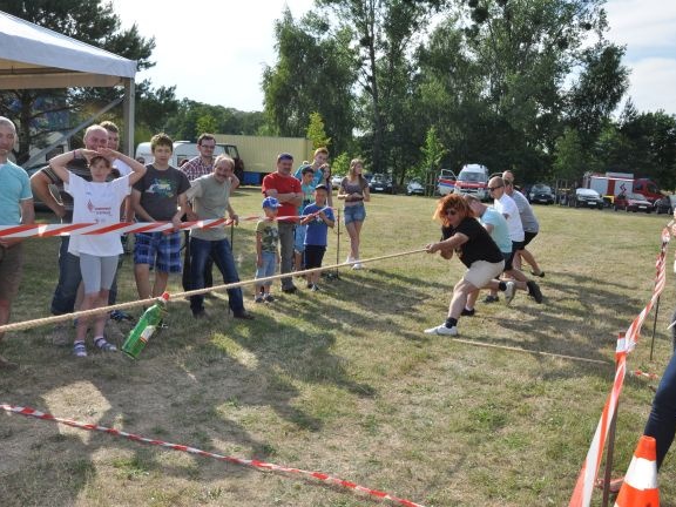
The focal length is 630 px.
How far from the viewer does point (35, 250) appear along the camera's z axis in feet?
34.9

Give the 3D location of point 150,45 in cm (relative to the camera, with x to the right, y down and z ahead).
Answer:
(-701, -781, 2366)

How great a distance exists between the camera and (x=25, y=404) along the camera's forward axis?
432 centimetres

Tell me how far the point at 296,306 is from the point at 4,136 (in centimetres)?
377

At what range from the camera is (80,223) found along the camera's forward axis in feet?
17.2

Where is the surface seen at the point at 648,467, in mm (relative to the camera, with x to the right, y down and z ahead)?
(888, 613, 1795)

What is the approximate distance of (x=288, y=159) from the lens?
25.5 feet

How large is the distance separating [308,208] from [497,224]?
2513mm

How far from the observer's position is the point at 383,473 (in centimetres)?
355

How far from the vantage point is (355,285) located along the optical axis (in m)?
8.89

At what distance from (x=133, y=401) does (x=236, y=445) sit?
105 cm

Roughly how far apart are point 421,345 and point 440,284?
331cm

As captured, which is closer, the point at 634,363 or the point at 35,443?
the point at 35,443

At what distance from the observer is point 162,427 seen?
4.06 meters

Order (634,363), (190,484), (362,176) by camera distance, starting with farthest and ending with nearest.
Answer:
(362,176), (634,363), (190,484)

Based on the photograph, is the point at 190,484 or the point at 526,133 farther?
the point at 526,133

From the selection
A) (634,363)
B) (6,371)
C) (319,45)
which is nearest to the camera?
(6,371)

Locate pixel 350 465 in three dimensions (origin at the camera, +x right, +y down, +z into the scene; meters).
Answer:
(0.07, 1.22, 3.64)

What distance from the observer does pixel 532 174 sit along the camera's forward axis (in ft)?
155

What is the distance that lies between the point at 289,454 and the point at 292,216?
4512 mm

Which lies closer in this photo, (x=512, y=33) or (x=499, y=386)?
(x=499, y=386)

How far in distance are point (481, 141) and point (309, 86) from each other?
13.4 metres

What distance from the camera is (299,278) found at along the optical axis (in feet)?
29.9
